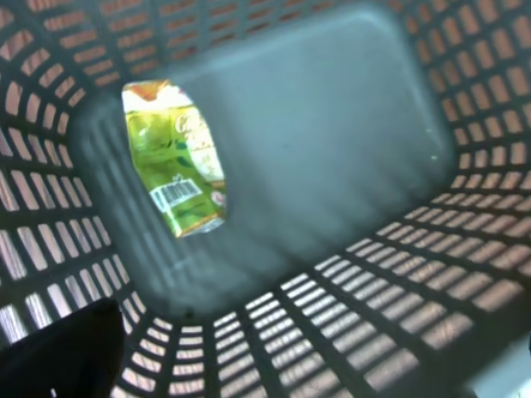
[request] Gripper yanks the green tea packet near (x=173, y=152) sideways, camera view: which way does it go, left or right?
[reply] right
[request] Right or left: which direction should I push the green tea packet near (x=173, y=152) to close its gap with the photo's centre line?
[reply] right
